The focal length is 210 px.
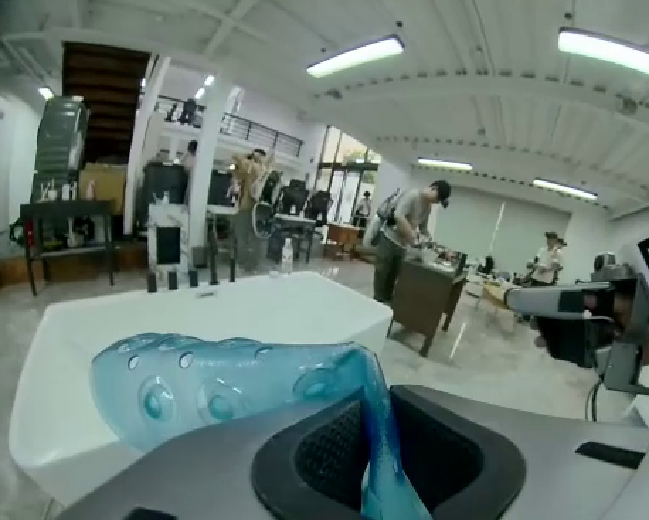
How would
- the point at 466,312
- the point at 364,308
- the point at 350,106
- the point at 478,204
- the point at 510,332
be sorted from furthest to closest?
the point at 478,204 > the point at 350,106 > the point at 466,312 > the point at 510,332 > the point at 364,308

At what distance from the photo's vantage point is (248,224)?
9.414 feet

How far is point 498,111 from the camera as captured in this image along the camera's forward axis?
1926mm

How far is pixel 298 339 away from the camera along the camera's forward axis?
30.36 inches

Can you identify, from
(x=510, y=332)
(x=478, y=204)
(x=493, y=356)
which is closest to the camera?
(x=493, y=356)

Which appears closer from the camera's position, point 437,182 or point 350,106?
point 437,182

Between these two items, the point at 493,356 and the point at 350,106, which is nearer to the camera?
the point at 493,356

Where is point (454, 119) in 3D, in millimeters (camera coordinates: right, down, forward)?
(1846, -2242, 2608)

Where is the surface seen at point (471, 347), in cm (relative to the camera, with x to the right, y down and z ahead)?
(149.2, 91.3, 175.2)

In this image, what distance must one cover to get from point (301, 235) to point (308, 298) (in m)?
3.08

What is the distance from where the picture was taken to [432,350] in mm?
1676

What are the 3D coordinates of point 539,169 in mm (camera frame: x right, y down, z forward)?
(3429, -1675, 2328)

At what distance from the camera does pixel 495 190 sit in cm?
386.5

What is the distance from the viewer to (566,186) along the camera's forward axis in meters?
2.01

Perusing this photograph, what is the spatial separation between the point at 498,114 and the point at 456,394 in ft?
11.03

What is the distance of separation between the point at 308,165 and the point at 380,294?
16.863 ft

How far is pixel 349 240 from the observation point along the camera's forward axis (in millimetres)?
4716

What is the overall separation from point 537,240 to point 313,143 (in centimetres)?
644.5

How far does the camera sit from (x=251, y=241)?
299.3 centimetres

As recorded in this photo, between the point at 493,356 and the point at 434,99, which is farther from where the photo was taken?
the point at 434,99

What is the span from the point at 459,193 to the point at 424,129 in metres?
2.15

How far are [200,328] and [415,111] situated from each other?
3.77 m

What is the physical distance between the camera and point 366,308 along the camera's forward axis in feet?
3.59
